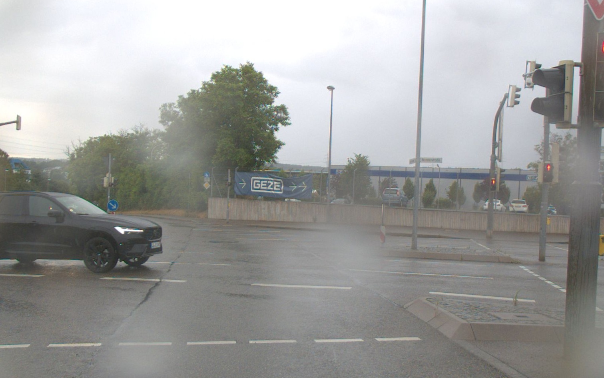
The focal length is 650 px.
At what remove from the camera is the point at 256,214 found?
4371 centimetres

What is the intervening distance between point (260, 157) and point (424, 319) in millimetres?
41299

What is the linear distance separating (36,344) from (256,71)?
147ft

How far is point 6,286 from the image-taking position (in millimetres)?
10797

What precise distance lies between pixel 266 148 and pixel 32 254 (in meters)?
36.6

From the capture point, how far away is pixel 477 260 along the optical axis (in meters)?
18.2

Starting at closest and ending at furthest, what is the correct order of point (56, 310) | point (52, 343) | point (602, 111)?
point (602, 111), point (52, 343), point (56, 310)

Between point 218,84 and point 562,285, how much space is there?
1449 inches

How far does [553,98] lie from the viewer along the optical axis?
6440 mm

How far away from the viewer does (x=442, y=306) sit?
8247mm

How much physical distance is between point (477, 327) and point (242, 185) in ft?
124

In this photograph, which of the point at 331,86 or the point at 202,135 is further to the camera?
the point at 202,135

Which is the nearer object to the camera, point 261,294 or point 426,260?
point 261,294

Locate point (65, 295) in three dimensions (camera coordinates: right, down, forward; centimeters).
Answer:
(-377, 161, 1013)

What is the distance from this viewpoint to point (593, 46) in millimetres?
6454

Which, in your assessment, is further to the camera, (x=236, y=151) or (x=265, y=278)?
(x=236, y=151)

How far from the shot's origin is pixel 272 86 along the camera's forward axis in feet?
165

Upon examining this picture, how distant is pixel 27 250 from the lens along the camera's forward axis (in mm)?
13544

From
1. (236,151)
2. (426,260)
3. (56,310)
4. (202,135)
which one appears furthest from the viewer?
(202,135)

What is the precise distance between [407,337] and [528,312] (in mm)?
2270

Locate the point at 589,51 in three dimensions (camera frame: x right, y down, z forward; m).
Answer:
(2.82, -1.28, 6.46)

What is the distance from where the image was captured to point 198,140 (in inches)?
2048

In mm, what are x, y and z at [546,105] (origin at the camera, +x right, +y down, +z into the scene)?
(2436, -787, 6549)
